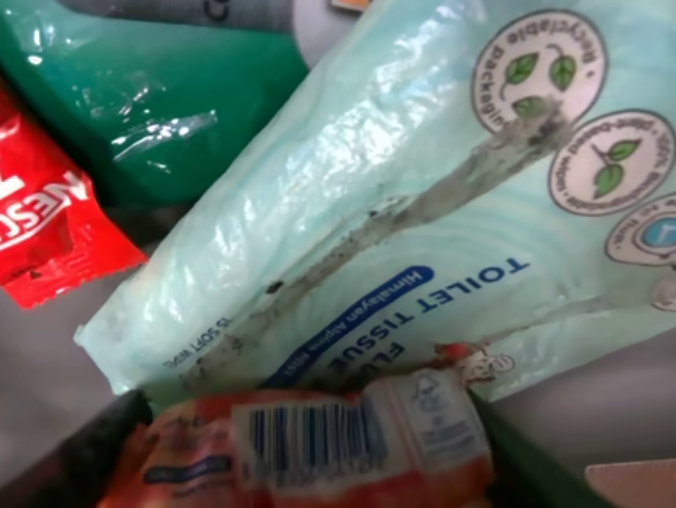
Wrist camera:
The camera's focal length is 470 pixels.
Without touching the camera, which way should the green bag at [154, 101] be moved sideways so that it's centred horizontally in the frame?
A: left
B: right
B: right
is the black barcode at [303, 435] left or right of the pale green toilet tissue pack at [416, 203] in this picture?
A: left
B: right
A: left
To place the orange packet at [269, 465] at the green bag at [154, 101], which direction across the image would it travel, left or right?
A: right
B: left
B: left
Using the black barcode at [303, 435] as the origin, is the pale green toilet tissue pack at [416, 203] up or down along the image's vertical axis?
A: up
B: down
A: up
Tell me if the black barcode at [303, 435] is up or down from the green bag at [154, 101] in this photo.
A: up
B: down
B: down
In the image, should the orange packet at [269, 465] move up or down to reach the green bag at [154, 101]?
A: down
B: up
B: up
